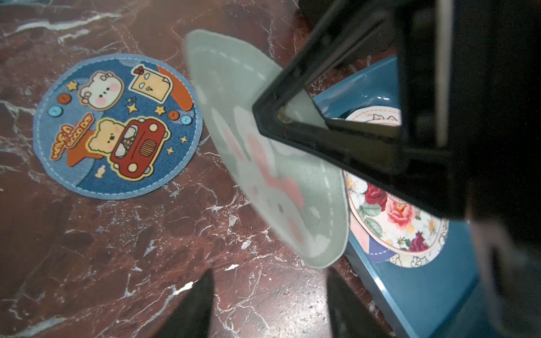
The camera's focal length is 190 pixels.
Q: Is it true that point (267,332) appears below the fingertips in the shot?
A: yes
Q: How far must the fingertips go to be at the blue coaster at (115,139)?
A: 243 mm
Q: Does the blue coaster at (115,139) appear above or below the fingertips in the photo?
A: above
